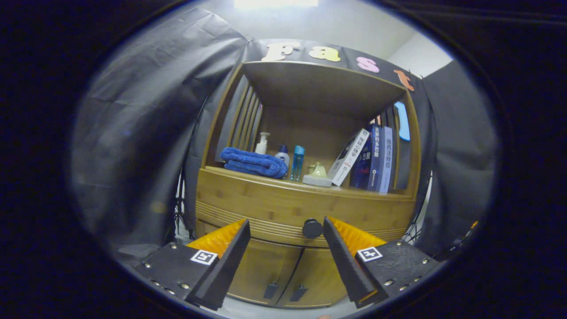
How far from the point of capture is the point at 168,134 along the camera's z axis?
52.2 cm

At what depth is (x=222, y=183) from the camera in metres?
0.290

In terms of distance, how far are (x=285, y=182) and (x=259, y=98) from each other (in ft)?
1.632

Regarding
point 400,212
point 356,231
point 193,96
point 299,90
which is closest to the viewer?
point 356,231

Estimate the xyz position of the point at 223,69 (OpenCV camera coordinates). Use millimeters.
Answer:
(-402, -707, 663)

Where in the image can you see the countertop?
(277, 182)

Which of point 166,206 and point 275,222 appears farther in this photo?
point 166,206

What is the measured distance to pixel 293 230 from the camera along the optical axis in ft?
0.901

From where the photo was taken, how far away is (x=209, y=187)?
0.290 m

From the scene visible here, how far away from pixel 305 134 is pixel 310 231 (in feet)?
1.744

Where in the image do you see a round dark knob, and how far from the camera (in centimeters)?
[312, 228], 23.8 centimeters

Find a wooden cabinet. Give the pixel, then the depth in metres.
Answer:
(310, 133), 0.668 metres

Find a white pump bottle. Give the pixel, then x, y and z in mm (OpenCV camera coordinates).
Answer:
[262,143], at (-101, -109, 609)

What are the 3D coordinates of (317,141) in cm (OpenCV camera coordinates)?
(14.6, -12.9, 66.2)

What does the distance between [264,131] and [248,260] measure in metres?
0.615

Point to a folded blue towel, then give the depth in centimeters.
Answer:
[254, 162], 35.7 centimeters

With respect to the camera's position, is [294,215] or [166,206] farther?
[166,206]

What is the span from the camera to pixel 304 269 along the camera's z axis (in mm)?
263

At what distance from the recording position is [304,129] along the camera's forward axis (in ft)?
2.203

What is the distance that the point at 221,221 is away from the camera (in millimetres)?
280

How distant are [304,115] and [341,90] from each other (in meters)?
0.270

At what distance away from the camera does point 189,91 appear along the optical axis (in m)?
0.536
